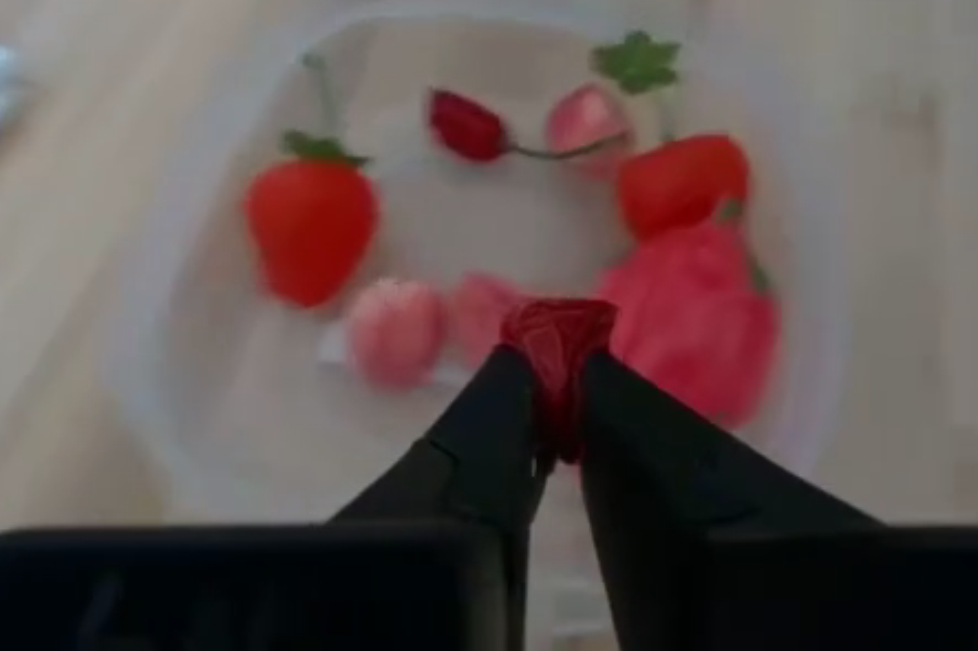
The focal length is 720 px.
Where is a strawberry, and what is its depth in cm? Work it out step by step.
Pixel: (310, 221)
Endpoints: (266, 281), (350, 155)
Span in the image = √((350 - 266)² + (281 - 155)²) = 151 px
Real span ≈ 4.4 cm
Depth = focal length · real span / span in the image = 720 · 4.4 / 151 = 21.0 cm
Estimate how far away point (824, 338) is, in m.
0.212
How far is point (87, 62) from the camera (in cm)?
27.4
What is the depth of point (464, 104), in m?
0.239
